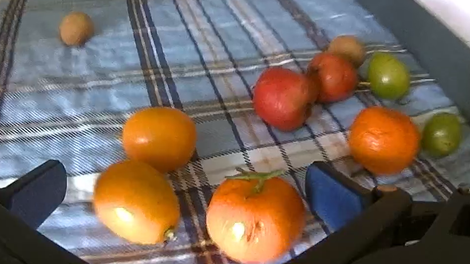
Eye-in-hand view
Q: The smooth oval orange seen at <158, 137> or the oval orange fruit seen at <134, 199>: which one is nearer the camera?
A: oval orange fruit
